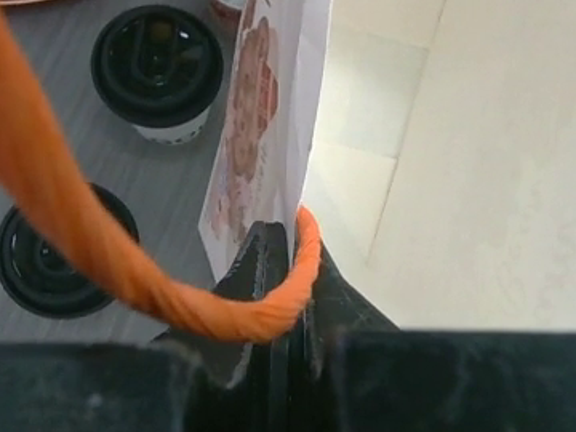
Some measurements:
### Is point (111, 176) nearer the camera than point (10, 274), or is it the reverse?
Point (10, 274)

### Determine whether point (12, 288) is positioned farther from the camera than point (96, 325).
Nope

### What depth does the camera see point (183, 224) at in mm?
526mm

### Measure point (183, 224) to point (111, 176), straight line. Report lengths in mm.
73mm

